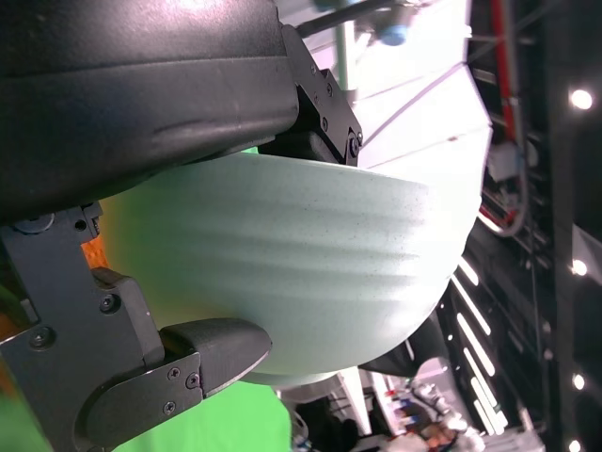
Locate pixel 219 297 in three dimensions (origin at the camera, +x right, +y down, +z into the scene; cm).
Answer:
(-3.5, 2.7, 14.5)

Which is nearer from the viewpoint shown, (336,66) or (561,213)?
(336,66)

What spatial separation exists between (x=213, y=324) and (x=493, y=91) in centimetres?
558.6

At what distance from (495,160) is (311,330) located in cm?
567.5

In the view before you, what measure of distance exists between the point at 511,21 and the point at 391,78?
9.694ft

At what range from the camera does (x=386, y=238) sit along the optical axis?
144 mm

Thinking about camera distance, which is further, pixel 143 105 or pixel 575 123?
pixel 575 123

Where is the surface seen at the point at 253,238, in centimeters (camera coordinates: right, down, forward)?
(-2.0, 0.4, 13.6)

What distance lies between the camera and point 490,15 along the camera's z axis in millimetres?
4094

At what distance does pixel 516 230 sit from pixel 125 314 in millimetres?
6010

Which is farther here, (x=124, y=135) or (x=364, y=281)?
(x=364, y=281)

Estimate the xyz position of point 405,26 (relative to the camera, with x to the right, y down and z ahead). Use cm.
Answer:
(39.6, -80.7, 147.3)

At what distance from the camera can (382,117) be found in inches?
80.01

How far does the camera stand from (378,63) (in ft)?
6.259

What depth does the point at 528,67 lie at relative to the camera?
159.37 inches

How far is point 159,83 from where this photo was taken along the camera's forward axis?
0.074m

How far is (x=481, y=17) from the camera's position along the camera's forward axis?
13.879 feet

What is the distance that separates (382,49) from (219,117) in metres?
2.036

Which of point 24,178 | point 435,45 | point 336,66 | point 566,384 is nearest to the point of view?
point 24,178

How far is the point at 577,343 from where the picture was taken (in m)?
4.528

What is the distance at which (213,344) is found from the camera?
11.7cm

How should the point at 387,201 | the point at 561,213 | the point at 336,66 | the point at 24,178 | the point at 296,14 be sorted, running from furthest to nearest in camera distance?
the point at 561,213 > the point at 296,14 > the point at 336,66 > the point at 387,201 > the point at 24,178
